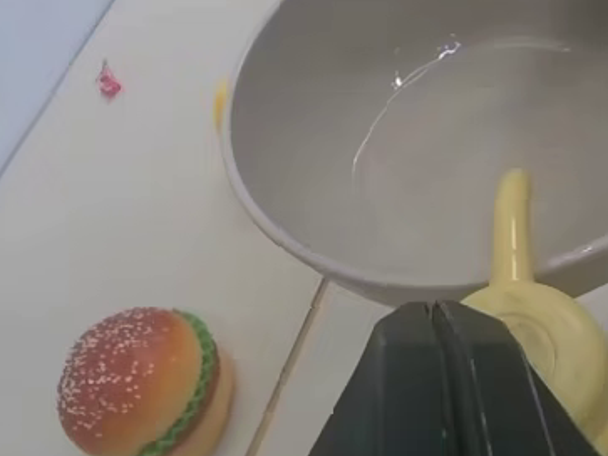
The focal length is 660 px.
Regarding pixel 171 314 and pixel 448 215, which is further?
pixel 171 314

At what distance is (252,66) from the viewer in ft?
0.623

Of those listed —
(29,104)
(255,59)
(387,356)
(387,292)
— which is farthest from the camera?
(29,104)

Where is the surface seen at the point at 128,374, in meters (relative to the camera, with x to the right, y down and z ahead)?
(-0.077, 0.065, 0.299)

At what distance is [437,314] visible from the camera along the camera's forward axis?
8.1 centimetres

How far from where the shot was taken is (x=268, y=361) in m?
0.349

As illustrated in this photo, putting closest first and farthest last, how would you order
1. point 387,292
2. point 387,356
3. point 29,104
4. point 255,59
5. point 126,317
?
point 387,356 → point 387,292 → point 255,59 → point 126,317 → point 29,104

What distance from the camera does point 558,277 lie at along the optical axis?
4.95 inches

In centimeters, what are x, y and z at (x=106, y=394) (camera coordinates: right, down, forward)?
(-8.6, 7.4, 29.7)

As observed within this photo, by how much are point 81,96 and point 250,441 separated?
41.2 cm

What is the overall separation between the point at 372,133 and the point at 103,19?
541mm

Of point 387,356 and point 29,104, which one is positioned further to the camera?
point 29,104

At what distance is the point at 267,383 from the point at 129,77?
0.357 m

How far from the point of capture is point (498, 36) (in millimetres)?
205

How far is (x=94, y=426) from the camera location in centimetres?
29.6

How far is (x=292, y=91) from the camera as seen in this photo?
19.8 centimetres

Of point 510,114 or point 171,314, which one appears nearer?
point 510,114

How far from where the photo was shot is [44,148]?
618 millimetres

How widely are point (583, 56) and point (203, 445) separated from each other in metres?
0.244

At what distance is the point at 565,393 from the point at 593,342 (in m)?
0.012

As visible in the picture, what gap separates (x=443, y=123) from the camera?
0.200 metres

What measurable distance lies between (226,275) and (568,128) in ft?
0.818

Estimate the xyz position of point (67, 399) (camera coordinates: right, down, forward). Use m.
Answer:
(-0.106, 0.078, 0.307)
